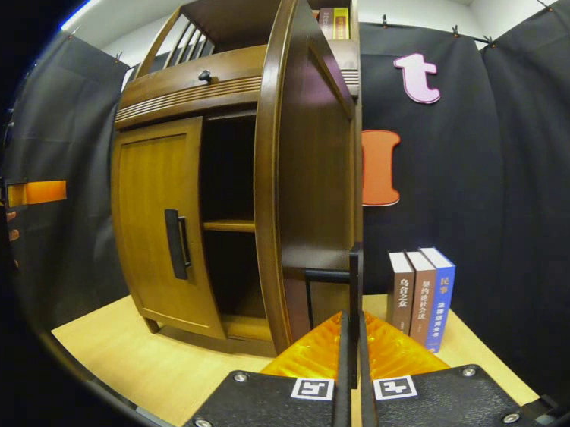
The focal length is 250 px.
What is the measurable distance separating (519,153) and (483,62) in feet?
1.929

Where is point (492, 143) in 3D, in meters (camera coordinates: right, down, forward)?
(0.830, -0.323, 0.680)

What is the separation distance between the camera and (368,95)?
0.824m

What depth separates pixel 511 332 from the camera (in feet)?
1.803

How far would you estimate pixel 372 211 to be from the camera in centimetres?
87.2

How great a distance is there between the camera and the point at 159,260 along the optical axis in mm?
480

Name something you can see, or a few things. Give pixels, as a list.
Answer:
- tabletop [160,361]

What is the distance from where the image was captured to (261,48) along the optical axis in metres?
0.368

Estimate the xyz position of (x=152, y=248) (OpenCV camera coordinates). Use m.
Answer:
(-0.297, 0.089, 0.477)

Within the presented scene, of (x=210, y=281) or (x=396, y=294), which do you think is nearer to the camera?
(x=396, y=294)

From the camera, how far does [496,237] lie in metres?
0.709

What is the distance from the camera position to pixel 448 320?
1.753 feet

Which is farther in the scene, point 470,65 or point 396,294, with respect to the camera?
point 470,65

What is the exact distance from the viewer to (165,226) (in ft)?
1.505

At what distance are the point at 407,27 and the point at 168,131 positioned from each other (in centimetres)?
120.5

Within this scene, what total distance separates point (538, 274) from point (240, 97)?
1.093 meters

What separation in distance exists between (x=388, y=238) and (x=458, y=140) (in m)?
0.536

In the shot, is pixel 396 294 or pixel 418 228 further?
pixel 418 228
